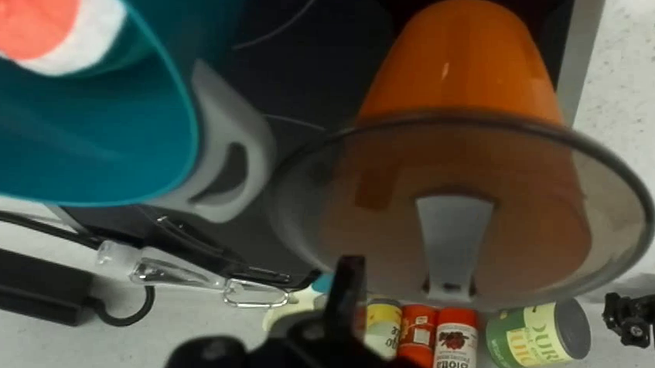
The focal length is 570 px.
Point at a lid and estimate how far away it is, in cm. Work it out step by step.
Pixel: (492, 211)
Edge pixels: (269, 187), (653, 228)
Span in pixels = √((653 − 269)² + (228 − 187)²) = 386 px
Physical span ≈ 10.5 cm
Depth = focal length × physical span ÷ span in pixels = 570 × 10.5 ÷ 386 = 15.5 cm
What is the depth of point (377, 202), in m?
0.15
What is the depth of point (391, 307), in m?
0.44
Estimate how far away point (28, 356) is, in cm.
48.6
